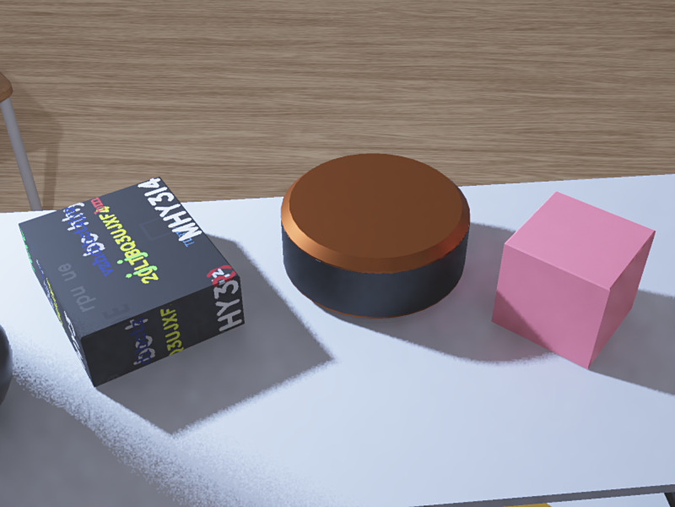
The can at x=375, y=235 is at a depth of 35.5 cm.
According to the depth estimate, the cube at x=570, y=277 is 32.3 cm from the camera.
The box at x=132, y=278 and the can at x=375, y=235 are 10.2 cm apart.
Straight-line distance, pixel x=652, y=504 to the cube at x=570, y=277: 30.7 cm.
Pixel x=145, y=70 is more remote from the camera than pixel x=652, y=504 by 240.5 cm.
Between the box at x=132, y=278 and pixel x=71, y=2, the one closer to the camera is the box at x=132, y=278.
